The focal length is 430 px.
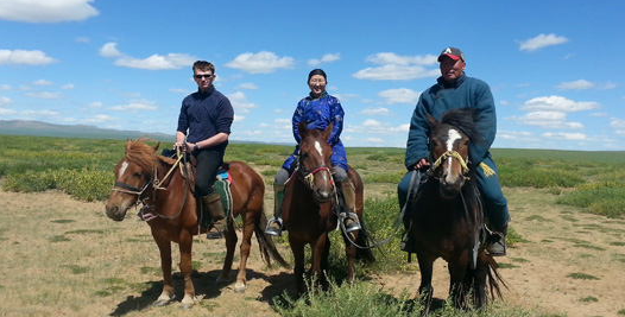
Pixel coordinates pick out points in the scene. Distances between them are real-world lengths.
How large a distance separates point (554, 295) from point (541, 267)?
64.1 inches

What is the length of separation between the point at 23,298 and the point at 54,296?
372 millimetres

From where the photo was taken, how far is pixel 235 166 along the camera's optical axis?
734 cm

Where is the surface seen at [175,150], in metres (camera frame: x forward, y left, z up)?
(6.32, 2.00, 0.12)

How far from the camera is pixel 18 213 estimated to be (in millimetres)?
11754

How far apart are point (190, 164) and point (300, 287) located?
2370 mm

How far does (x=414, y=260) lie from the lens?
8439 mm

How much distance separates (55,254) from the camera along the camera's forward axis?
27.3 ft

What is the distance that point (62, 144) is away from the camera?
48.5m

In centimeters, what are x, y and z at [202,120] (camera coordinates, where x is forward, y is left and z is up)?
(635, 161, 56)

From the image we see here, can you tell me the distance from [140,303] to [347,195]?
3324 millimetres

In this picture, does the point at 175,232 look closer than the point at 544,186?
Yes

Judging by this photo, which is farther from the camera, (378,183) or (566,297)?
(378,183)

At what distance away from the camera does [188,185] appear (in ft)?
20.0

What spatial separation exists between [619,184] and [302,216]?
64.7ft

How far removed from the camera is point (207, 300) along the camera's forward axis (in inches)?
250

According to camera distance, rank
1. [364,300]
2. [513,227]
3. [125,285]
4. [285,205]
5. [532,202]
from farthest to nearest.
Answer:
[532,202]
[513,227]
[125,285]
[285,205]
[364,300]

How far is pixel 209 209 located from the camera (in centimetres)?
627

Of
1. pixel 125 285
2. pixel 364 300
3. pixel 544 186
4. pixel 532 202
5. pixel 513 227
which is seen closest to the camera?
pixel 364 300

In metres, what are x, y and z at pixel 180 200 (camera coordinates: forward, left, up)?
(5.98, 1.83, -0.57)

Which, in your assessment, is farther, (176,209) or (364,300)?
(176,209)

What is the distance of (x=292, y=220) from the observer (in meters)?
5.47

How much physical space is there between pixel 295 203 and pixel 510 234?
6693 mm
